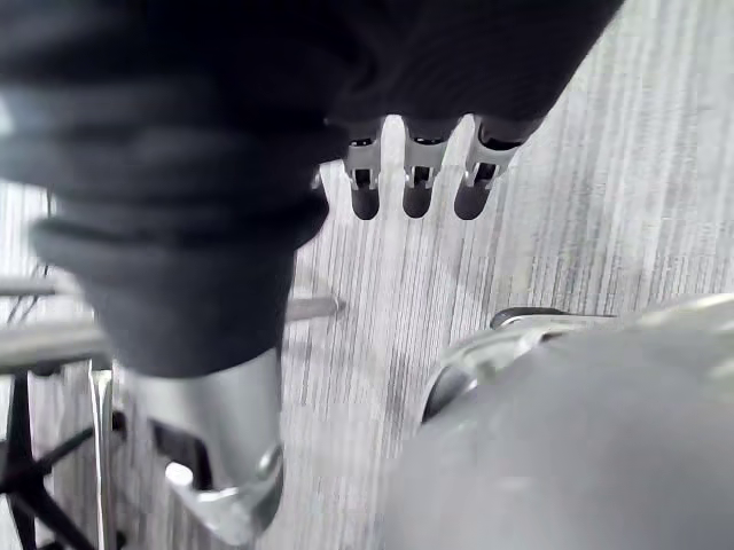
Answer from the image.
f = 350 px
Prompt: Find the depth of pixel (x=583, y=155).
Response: approx. 51 cm

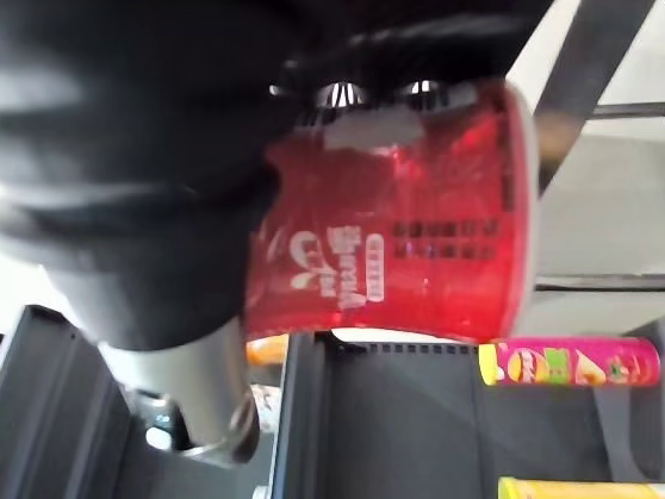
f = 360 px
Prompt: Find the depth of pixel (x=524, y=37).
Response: approx. 8 cm

